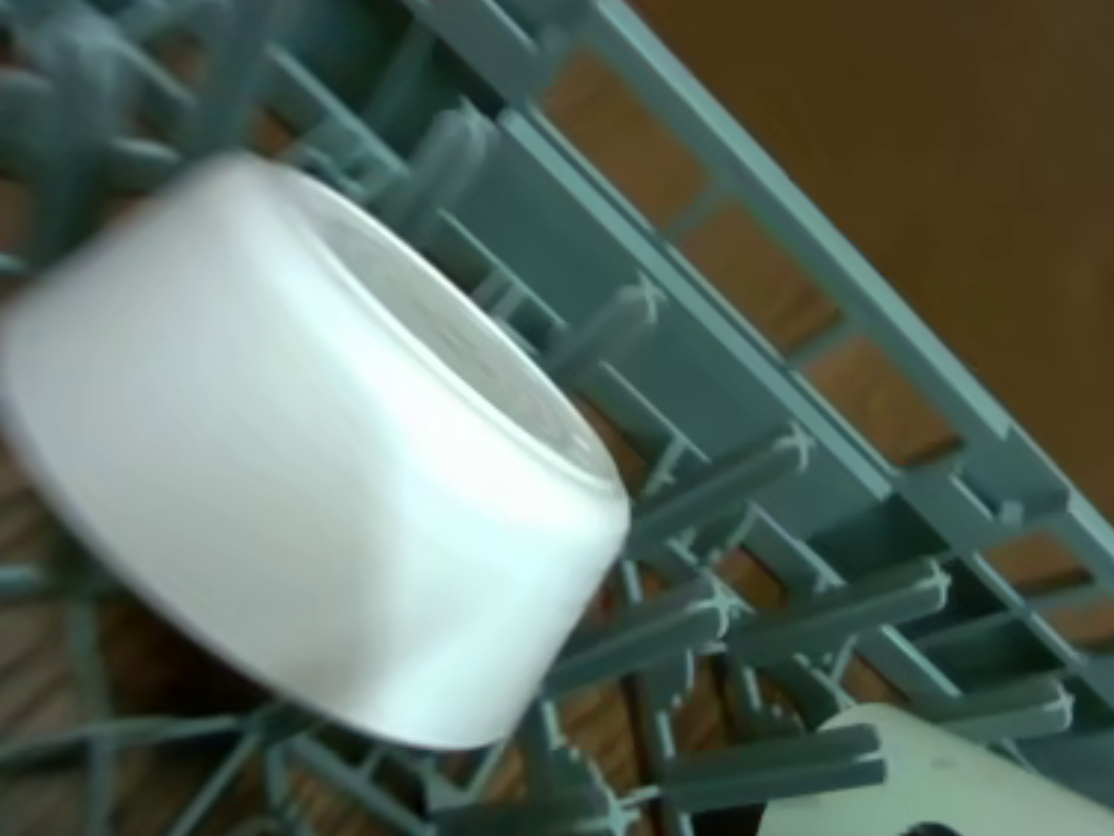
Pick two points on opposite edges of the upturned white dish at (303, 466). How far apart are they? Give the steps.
Physical size ≈ 10.3 cm
Edge pixels: (81, 249), (549, 665)
Size in the image = √((549 − 81)² + (665 − 249)²) = 626 px
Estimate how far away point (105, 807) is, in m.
0.204
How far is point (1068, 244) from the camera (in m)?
0.383
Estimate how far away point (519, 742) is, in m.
0.265
